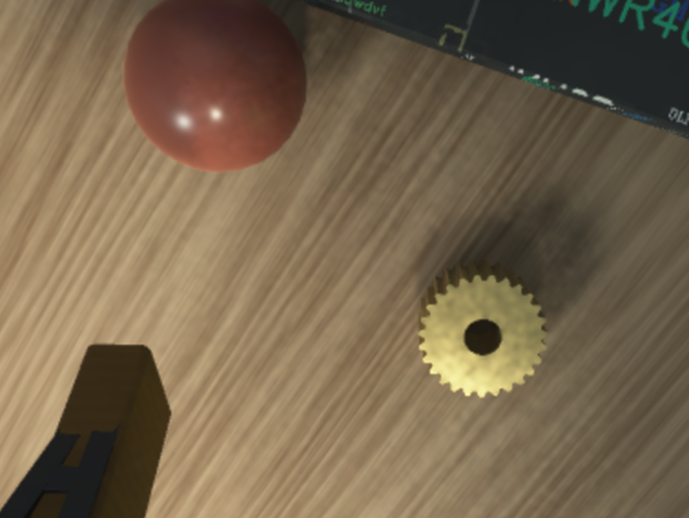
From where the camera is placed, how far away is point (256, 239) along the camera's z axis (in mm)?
192

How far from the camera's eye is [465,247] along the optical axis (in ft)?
0.616

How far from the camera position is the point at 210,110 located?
5.79 inches

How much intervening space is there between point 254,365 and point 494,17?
109 mm

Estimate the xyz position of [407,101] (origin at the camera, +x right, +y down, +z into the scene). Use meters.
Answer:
(0.016, -0.039, 0.181)

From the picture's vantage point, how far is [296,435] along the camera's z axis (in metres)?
0.204

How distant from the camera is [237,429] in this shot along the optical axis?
0.205 meters

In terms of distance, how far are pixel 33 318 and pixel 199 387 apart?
0.161ft

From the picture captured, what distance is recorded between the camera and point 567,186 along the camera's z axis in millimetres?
182

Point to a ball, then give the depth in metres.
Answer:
(214, 79), 0.145 metres

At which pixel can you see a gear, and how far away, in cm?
(491, 347), 18.0 cm

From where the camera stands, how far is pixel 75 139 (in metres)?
0.191

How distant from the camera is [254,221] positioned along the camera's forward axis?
0.191 metres

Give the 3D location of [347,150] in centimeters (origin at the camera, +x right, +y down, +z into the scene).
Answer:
(0.1, -2.8, 18.5)
